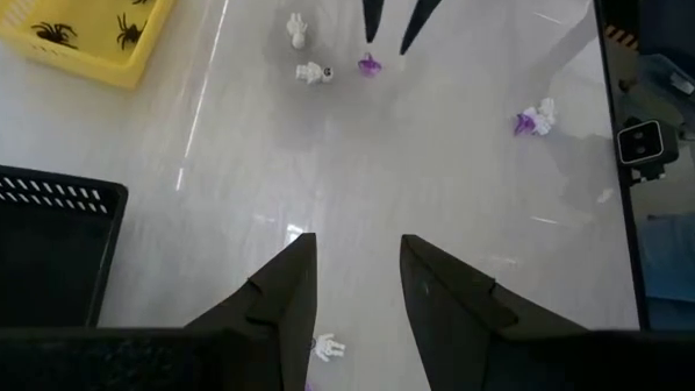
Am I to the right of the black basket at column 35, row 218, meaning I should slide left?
yes
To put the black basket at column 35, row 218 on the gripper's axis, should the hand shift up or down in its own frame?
down
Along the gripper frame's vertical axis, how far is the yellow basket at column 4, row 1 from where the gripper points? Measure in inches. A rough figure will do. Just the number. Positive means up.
3
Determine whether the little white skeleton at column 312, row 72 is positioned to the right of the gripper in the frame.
no
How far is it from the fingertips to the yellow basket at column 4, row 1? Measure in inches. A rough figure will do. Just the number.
13
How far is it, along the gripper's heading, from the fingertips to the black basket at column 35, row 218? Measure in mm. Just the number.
137
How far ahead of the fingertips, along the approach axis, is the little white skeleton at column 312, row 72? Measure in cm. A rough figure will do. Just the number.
26
